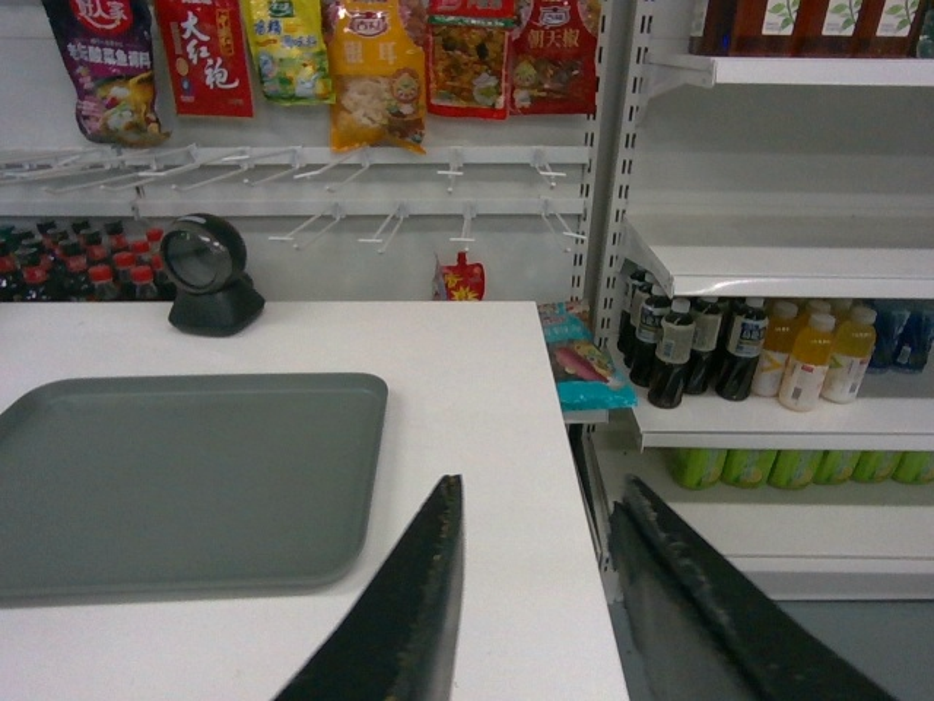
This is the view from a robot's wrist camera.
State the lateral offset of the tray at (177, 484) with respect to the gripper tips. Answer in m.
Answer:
Left 0.253 meters.
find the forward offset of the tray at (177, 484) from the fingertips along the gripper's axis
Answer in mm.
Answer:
Approximately 273 millimeters.
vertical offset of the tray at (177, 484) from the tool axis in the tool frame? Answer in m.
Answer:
Down 0.248 meters.
